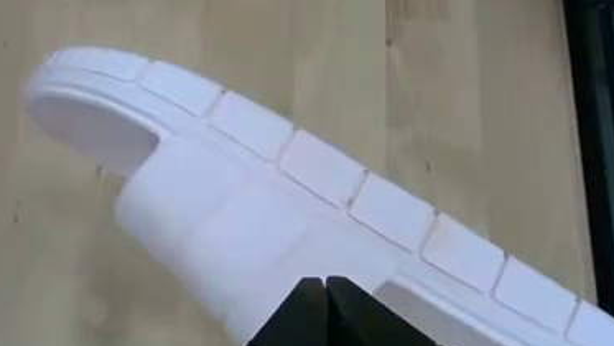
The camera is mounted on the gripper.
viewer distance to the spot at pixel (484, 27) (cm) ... 29.5
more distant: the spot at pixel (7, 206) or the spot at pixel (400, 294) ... spot at pixel (7, 206)
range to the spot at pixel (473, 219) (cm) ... 25.8
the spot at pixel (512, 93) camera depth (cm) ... 28.3
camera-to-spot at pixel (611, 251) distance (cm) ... 25.4
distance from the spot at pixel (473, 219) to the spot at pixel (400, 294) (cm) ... 12.3
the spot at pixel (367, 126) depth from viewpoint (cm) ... 26.8
